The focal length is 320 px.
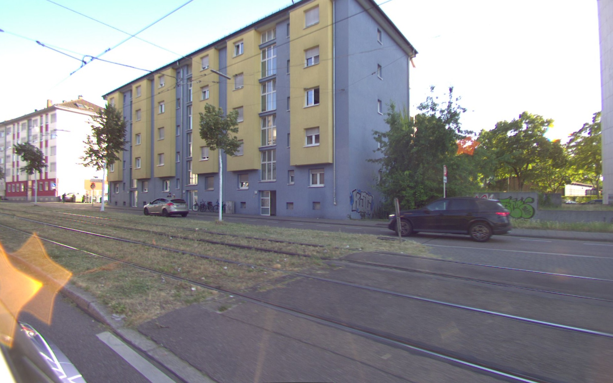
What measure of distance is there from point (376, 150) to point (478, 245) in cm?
1155

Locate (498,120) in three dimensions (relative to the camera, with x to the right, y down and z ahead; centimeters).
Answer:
(2649, -909, 4280)

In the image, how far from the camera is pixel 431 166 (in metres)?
18.9

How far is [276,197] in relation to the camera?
81.5ft

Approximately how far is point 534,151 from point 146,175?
44.7 metres

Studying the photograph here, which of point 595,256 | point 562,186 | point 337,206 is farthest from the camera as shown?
point 562,186

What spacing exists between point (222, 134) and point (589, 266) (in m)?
14.0

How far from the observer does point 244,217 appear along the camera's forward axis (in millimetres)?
24603

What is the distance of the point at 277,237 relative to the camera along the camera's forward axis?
10871 millimetres

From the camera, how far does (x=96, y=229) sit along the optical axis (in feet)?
41.0

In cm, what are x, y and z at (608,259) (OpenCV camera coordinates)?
(768, 167, 799)

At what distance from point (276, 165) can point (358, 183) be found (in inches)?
357

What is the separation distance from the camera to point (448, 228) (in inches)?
487

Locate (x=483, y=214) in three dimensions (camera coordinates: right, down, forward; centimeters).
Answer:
(673, 86, 1179)

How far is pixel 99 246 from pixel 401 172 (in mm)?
16112

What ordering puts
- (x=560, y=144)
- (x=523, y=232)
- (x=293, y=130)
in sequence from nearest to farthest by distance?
(x=523, y=232) < (x=293, y=130) < (x=560, y=144)

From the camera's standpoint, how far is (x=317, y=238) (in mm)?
10859

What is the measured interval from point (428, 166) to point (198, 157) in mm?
20934

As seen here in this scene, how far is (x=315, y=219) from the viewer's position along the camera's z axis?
2189 cm

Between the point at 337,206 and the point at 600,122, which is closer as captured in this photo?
the point at 337,206

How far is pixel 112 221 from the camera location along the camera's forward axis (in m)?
16.4

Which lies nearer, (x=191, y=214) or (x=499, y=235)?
(x=499, y=235)

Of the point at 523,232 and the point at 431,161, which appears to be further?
the point at 431,161
